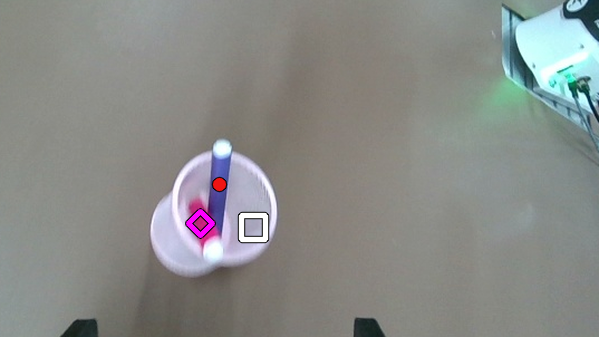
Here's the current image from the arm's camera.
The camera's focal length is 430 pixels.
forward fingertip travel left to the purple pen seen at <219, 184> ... 7.0 in.
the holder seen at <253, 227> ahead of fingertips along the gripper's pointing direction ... 9.0 in.
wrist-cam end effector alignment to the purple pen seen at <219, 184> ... 0.7 in to the left, 1.2 in up.
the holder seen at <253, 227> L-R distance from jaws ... 0.4 in to the right.
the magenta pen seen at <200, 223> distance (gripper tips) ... 7.5 in.
